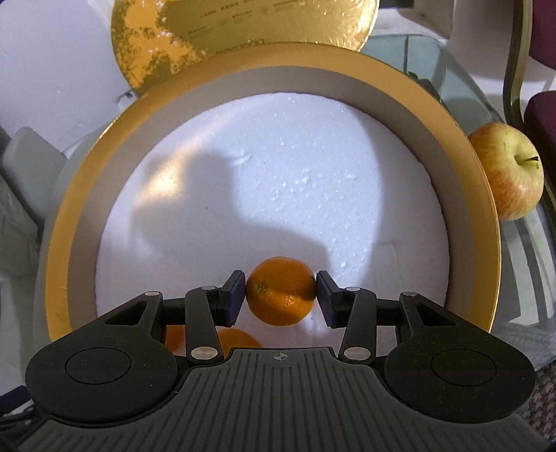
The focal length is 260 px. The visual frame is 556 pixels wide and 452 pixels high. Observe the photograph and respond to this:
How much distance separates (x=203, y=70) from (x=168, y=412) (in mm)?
287

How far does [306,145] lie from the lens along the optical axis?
227 millimetres

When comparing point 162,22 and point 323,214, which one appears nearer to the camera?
point 323,214

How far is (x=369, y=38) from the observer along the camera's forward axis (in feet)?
1.076

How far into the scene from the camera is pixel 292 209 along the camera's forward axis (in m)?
0.206

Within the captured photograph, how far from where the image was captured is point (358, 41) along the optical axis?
233 mm

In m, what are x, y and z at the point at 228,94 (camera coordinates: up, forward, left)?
(0.139, 0.266, 0.063)

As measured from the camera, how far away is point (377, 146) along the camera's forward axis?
0.208 m

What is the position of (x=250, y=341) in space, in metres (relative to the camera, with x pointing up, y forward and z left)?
(-0.074, 0.143, 0.020)

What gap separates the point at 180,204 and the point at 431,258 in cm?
22.3

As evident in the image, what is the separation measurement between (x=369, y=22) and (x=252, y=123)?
7.11 inches

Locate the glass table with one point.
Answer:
(529,250)

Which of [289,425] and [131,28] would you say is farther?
[131,28]

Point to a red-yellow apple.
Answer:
(508, 174)

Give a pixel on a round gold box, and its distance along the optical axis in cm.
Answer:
(87, 194), 23.1 cm

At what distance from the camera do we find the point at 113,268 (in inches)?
9.12

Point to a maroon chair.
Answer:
[542,115]

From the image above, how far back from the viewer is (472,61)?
31.0 cm

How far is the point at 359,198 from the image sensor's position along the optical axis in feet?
0.640

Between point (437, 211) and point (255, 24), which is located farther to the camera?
point (255, 24)

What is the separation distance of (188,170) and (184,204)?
3.9cm
